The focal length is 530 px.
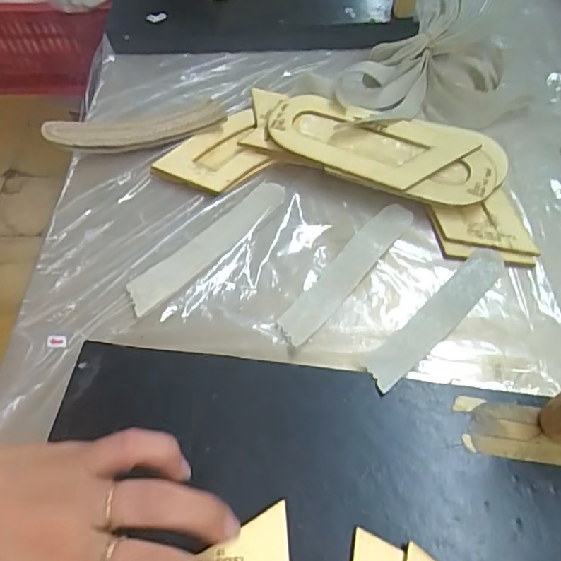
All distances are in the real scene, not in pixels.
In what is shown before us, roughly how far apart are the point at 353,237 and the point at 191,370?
155mm

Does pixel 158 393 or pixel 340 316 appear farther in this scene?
pixel 340 316

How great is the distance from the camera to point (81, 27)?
912 mm

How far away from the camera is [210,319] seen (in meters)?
0.355

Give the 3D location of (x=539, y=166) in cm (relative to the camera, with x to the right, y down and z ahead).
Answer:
(21.2, -9.3, 43.4)

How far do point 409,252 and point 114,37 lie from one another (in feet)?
1.134

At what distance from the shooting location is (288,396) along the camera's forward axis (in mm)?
305

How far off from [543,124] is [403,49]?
0.138 m

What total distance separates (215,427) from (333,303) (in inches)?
4.70

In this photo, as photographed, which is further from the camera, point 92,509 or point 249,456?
point 249,456

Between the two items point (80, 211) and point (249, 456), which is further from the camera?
point (80, 211)

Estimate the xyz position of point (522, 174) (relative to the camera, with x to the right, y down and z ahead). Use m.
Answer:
(0.197, -0.086, 0.432)

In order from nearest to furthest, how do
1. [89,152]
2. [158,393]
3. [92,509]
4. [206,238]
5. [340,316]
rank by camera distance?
[92,509]
[158,393]
[340,316]
[206,238]
[89,152]

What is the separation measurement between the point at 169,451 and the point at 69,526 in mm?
48

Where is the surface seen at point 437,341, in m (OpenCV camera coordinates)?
(0.101, 0.039, 0.342)

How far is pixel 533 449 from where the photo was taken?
0.290 meters

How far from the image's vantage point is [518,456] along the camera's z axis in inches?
11.33

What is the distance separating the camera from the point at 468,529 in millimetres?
269

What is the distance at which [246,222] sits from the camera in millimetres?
397

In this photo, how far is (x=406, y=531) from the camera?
10.58 inches

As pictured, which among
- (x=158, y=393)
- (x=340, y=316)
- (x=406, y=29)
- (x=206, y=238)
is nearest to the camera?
(x=158, y=393)

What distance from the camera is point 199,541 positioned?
0.717 feet

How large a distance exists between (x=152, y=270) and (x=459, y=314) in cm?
21.4
